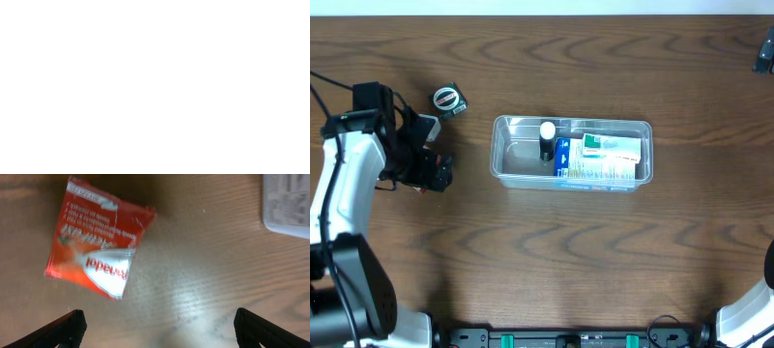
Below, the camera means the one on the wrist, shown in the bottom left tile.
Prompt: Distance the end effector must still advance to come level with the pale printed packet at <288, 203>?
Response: about 6.7 centimetres

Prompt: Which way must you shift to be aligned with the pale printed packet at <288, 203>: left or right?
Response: right

